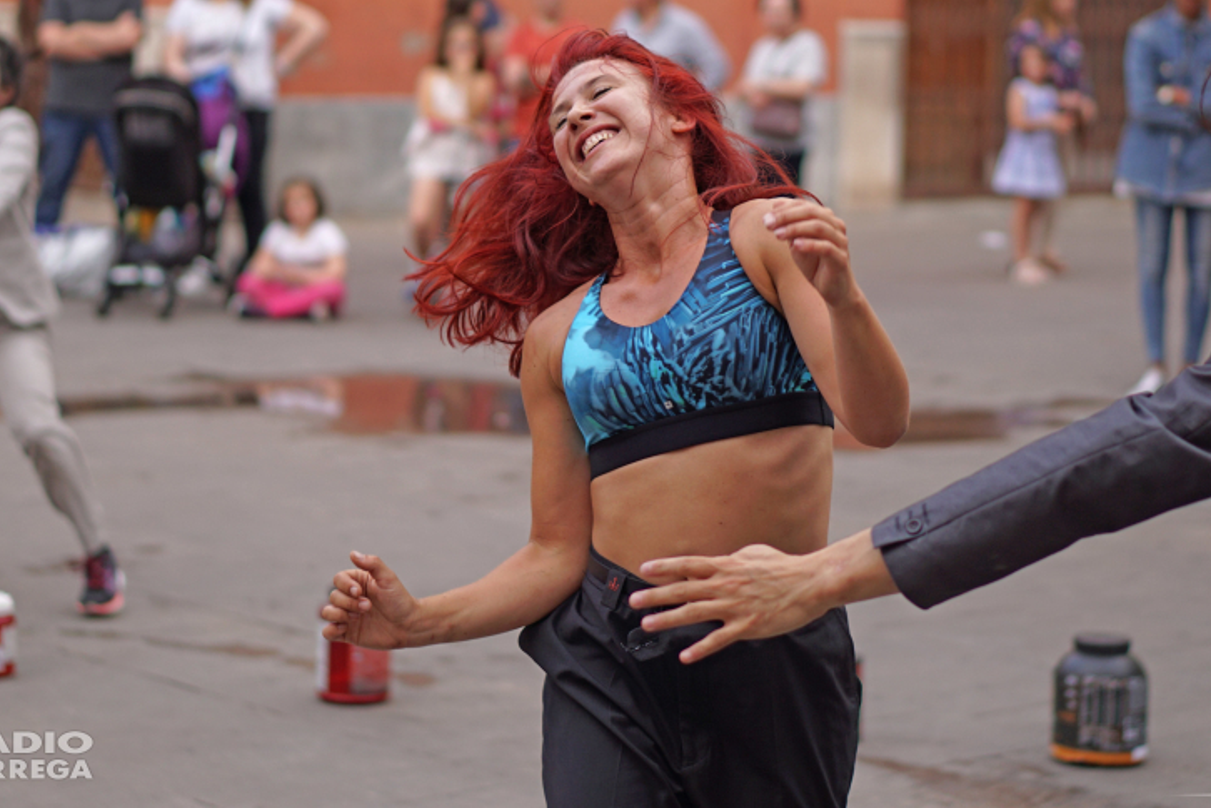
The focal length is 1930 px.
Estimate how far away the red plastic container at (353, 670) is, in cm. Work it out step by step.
Edge pixels: (318, 670), (390, 670)
Real size ≈ 19.0 cm
Size in the image = 390 − 318 = 72 px
Depth = focal length × real size ÷ size in the image = 1930 × 19.0 ÷ 72 = 509.3 cm
